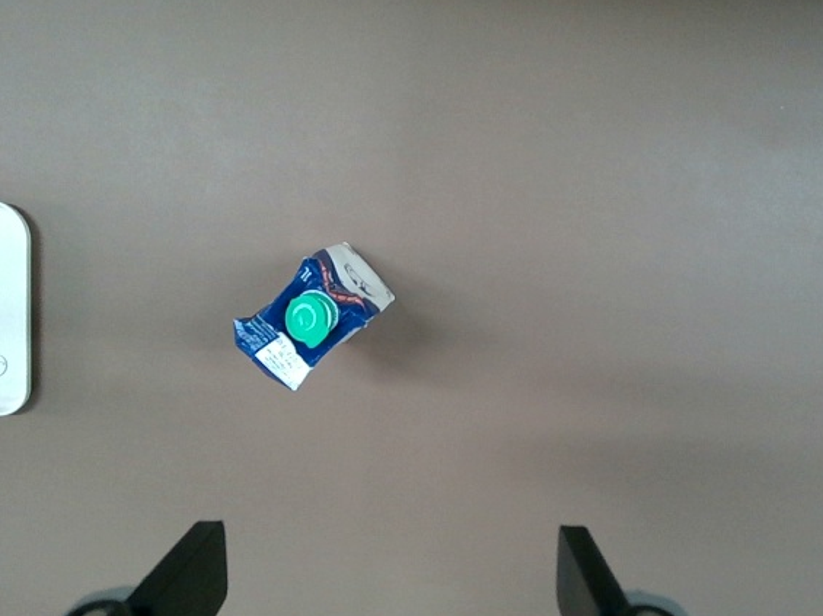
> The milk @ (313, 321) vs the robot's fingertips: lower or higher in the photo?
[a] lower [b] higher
[b] higher
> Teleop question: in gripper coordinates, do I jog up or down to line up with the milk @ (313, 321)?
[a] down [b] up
[b] up
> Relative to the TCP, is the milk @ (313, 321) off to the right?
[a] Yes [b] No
[b] No
